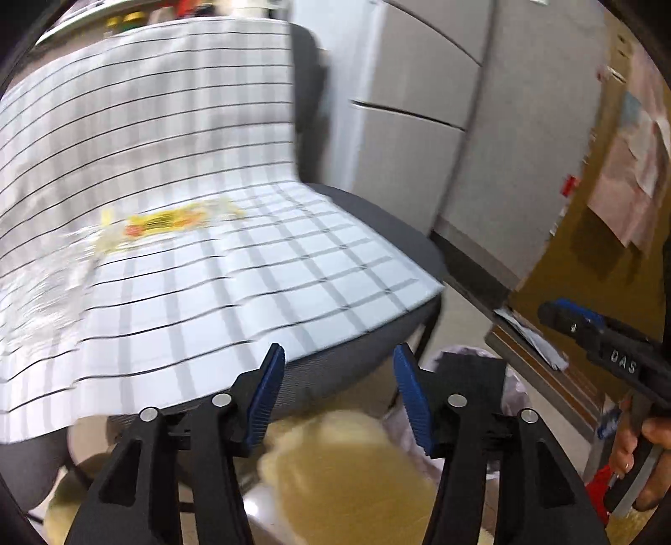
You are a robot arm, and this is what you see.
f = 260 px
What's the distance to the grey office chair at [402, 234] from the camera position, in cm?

32.5 cm

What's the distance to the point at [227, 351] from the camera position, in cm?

16.7 cm

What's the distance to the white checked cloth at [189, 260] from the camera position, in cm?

23.7 cm

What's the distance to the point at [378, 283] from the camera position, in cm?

24.8 cm

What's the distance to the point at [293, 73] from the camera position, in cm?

34.4 cm

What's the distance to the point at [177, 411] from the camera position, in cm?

12.5 cm

